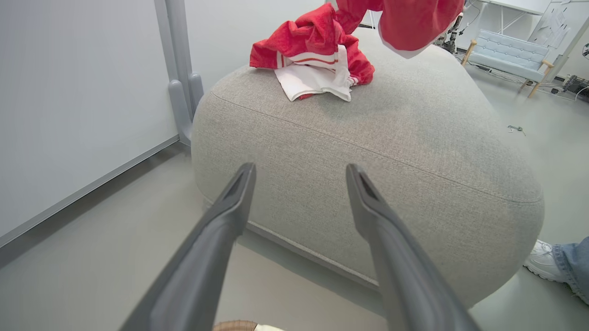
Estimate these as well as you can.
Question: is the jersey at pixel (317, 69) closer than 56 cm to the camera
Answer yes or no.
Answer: yes

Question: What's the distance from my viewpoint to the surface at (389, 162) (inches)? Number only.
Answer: 11.0

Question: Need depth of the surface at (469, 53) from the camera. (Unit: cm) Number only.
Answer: 213.9

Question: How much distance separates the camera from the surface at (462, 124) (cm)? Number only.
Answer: 32.3

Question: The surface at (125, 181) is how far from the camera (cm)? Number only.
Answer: 58.6

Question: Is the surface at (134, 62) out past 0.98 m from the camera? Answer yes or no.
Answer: no

